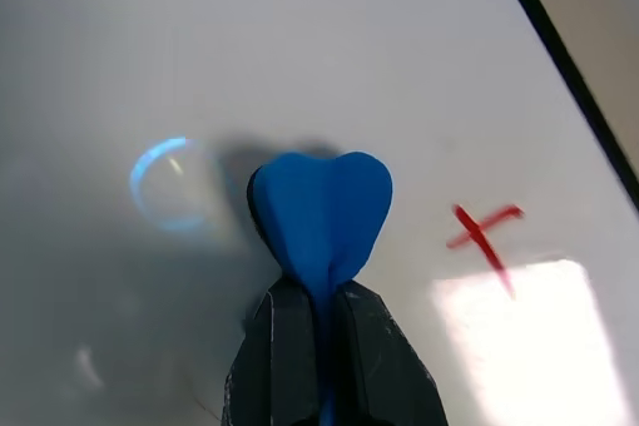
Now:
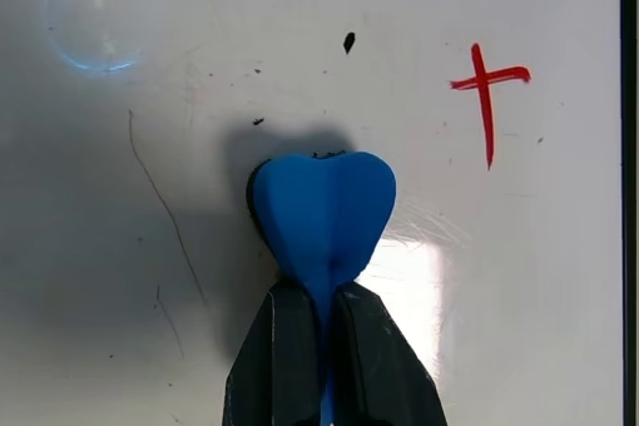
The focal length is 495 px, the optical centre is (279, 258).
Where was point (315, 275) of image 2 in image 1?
moved
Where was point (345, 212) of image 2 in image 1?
moved
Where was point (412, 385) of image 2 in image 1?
on the gripper
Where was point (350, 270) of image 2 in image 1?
on the gripper
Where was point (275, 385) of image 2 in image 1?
on the gripper
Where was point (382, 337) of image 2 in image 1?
on the gripper
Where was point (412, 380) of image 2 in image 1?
on the gripper
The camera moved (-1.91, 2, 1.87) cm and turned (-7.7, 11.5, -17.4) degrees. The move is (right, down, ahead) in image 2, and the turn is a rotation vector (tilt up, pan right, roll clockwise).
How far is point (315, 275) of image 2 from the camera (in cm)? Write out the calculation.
In image 1: it moved, so can't triangulate
Estimated depth ≈ 11.4 cm
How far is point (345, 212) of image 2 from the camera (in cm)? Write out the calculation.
In image 1: it moved, so can't triangulate
Estimated depth ≈ 11.4 cm
